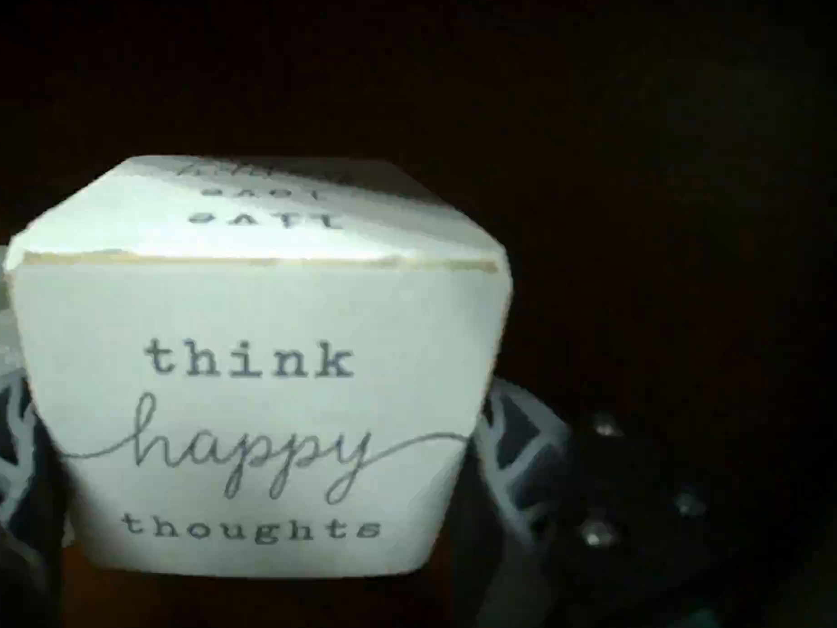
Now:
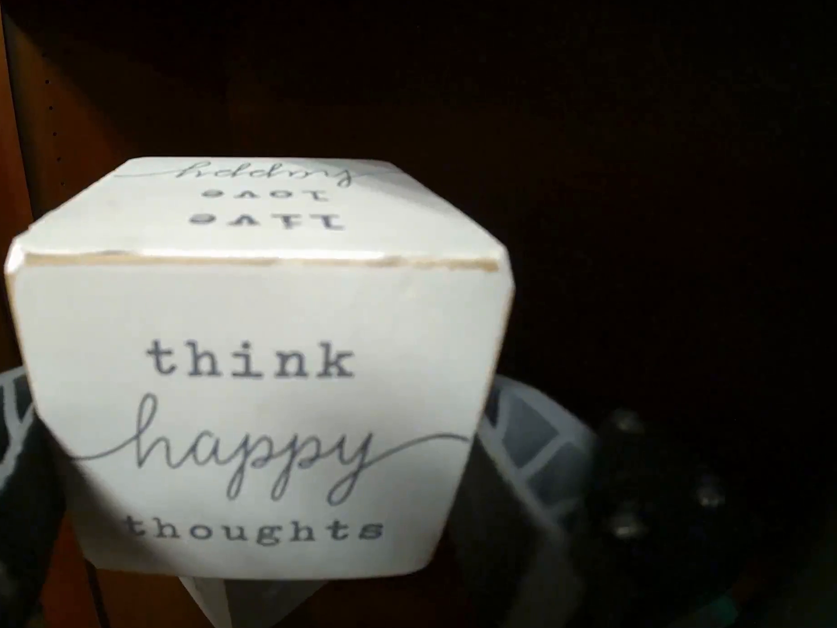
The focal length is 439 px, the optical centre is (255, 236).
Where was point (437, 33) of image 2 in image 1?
[224, 75]
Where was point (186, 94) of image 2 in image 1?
[12, 115]
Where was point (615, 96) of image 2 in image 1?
[347, 129]
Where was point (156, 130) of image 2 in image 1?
out of view
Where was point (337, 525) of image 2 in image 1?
moved
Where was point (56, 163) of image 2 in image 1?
out of view
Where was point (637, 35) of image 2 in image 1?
[365, 79]
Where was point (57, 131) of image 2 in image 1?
out of view
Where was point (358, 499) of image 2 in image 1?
moved
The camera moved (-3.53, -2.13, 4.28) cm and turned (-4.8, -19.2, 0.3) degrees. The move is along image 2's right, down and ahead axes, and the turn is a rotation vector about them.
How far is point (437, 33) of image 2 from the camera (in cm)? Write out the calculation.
Match in image 1: (224, 75)
Lens distortion: too large to triangulate
Depth by eye ≈ 29.3 cm
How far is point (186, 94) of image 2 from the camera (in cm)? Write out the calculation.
Match in image 1: (12, 115)
Lens distortion: too large to triangulate
Depth by eye ≈ 60.5 cm
